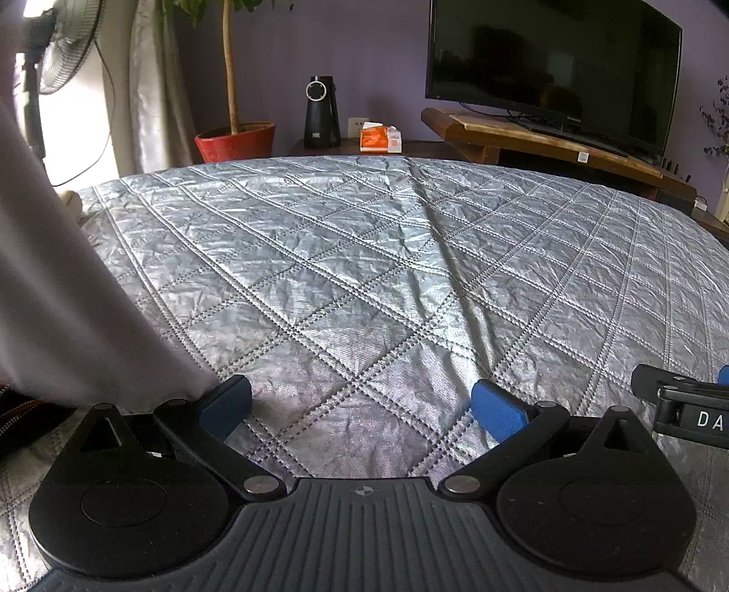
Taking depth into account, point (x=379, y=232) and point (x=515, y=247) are 133 mm apart.
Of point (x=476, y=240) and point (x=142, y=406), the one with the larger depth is point (x=476, y=240).
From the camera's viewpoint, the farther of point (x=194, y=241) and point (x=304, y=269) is point (x=194, y=241).
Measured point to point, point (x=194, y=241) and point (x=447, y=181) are 327 mm apart.
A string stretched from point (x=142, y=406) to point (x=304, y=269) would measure 152 mm.
